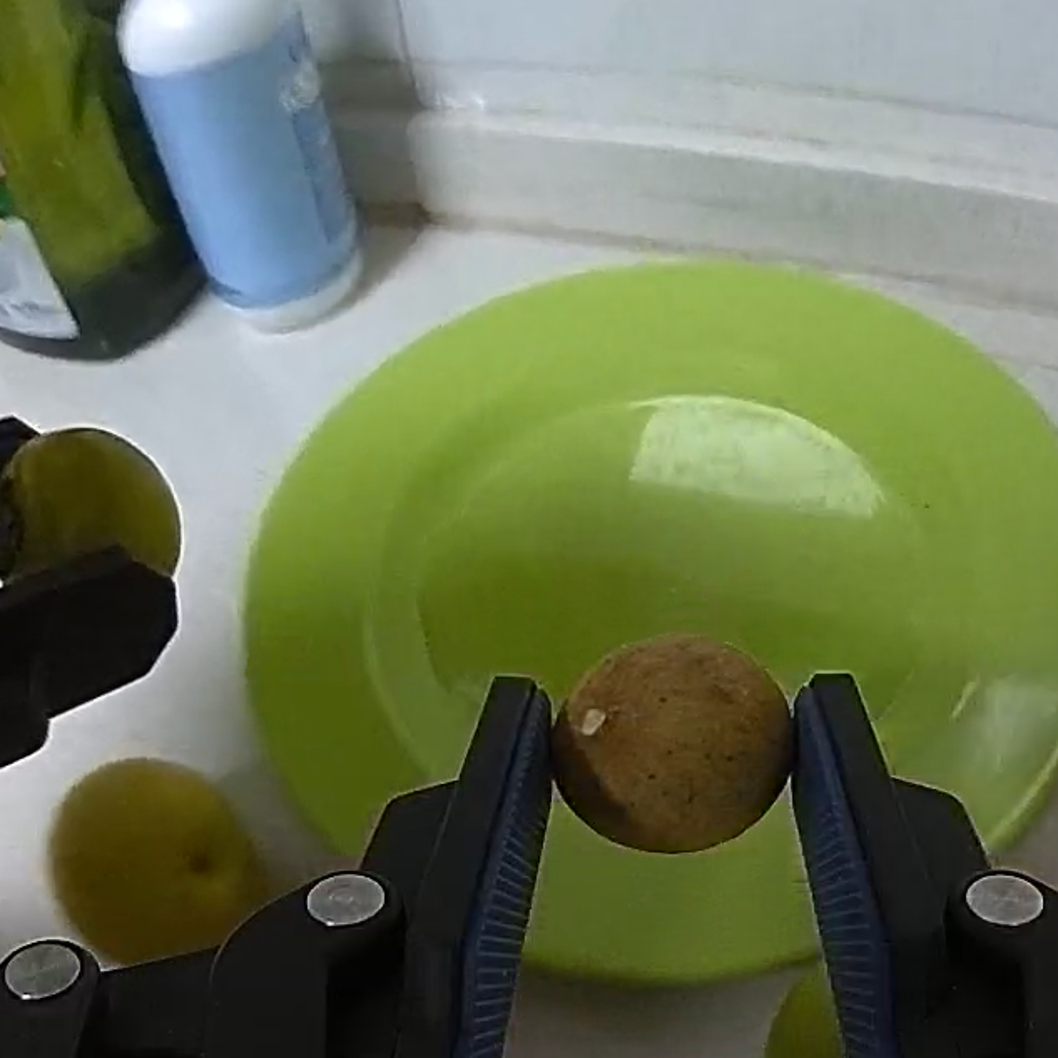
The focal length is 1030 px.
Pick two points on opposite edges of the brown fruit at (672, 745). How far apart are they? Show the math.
Actual span ≈ 2.6 cm
Opposite edges: (662, 635), (683, 855)
Apparent span = sqrt((683 - 662)^2 + (855 - 635)^2) = 221 px
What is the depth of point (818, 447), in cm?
29.2
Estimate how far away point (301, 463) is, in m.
0.281
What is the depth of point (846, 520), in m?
0.274
